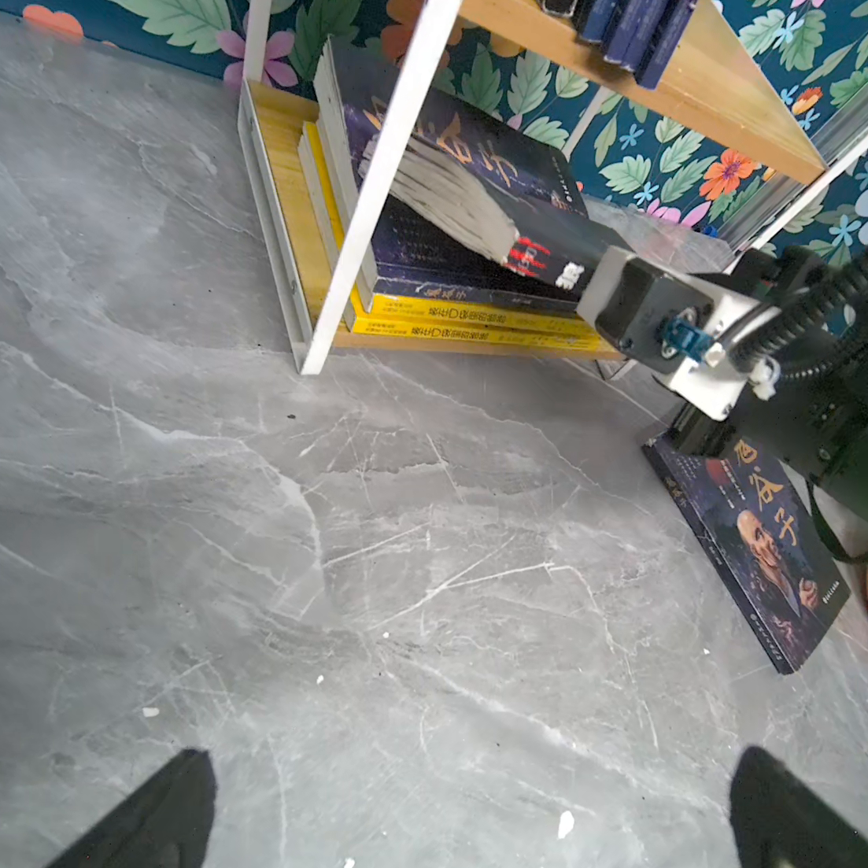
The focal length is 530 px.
Query: In this image, would the white post @ (372,201) be right or left of the dark book @ (671,44)?
Result: Left.
Query: To be placed on the white post @ (372,201), does the dark book @ (671,44) have to go down or up in the frame?
Result: Down.
Query: Would a 25 cm forward shift leave the gripper's fingertips short of the dark book @ (671,44)? Write 1 for yes and 0 for no.
Result: 0
